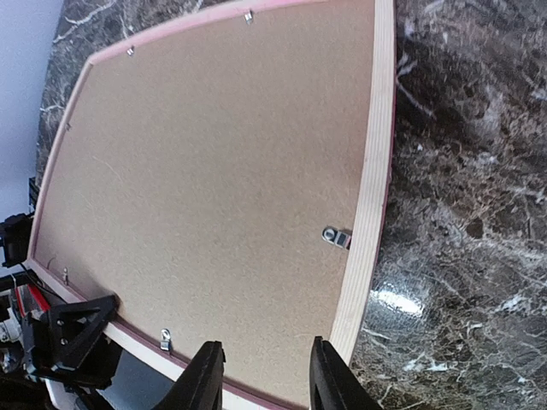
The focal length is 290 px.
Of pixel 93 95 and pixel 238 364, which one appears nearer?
pixel 238 364

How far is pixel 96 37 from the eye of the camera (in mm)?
382

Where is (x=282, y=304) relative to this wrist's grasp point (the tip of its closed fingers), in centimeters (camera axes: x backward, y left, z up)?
(-7.5, -1.0, -0.7)

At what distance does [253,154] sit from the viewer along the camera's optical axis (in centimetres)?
19.7

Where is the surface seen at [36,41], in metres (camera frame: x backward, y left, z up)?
(-0.465, 0.540, 0.386)

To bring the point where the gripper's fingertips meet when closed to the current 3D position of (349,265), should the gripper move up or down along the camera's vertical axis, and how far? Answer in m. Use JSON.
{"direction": "up", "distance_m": 0.021}

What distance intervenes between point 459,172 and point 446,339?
0.147 m

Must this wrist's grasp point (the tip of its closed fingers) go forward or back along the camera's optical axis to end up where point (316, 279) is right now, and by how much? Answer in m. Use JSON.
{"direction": "forward", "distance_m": 0.068}

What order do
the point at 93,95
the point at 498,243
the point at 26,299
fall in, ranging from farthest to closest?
the point at 26,299 > the point at 93,95 > the point at 498,243

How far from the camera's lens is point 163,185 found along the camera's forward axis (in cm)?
23.1

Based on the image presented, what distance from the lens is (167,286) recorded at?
21.1 cm

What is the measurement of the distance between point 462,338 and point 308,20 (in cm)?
29.9

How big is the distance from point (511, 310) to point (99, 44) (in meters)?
0.631

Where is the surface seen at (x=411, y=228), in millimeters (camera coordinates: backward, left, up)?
(-215, -117, -18)

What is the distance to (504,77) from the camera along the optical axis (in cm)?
15.9

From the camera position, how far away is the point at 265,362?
166mm

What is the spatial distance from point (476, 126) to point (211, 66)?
8.80 inches

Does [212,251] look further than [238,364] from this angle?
Yes

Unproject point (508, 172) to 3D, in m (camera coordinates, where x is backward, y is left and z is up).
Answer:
(-0.170, -0.187, 0.026)

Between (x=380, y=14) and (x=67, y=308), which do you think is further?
(x=67, y=308)

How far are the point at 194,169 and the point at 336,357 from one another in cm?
17.6

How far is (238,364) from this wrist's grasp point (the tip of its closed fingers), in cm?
9.8

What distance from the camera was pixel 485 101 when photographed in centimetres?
17.1

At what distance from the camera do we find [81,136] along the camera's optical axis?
320mm

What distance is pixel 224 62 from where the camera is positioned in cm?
22.6

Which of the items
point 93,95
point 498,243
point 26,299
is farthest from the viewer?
point 26,299

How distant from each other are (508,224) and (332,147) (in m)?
0.158
